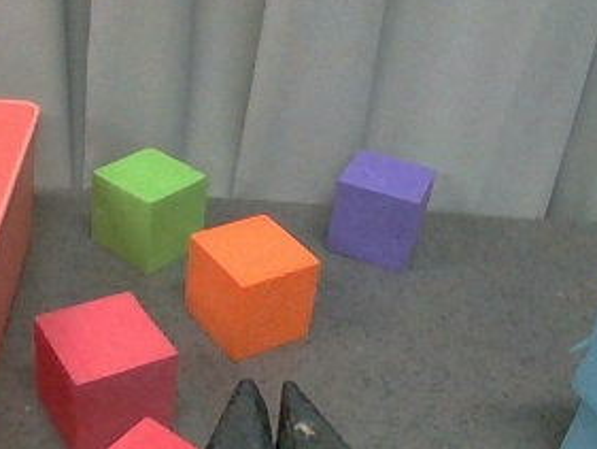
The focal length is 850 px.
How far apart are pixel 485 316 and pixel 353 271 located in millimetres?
98

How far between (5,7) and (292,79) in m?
0.223

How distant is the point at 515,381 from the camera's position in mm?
562

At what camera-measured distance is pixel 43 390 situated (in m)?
0.467

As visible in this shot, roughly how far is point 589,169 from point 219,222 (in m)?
0.313

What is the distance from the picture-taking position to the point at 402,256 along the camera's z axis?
0.644 m

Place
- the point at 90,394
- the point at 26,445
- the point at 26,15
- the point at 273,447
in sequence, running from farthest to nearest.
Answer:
the point at 26,15
the point at 26,445
the point at 90,394
the point at 273,447

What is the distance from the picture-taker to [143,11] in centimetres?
61.7

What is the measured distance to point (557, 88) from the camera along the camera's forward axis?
691 mm

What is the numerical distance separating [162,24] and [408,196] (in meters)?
0.220

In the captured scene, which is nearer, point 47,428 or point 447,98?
point 47,428

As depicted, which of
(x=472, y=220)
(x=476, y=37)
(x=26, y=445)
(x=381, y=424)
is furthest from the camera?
(x=472, y=220)

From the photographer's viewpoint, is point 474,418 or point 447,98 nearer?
point 474,418

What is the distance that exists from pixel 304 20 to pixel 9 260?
0.926 feet

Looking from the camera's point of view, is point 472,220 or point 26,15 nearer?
point 26,15

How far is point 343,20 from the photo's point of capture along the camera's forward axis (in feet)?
2.106

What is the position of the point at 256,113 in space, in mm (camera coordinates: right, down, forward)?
(-35, -87, 677)

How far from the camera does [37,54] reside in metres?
0.637

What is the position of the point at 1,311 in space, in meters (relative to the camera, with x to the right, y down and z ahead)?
(-0.180, 0.053, 0.496)

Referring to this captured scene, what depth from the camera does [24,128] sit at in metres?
0.589

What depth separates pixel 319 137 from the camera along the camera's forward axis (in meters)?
0.693

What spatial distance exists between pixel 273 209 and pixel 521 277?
200 mm

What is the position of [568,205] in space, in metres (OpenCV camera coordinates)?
(0.228, -0.016, 0.764)
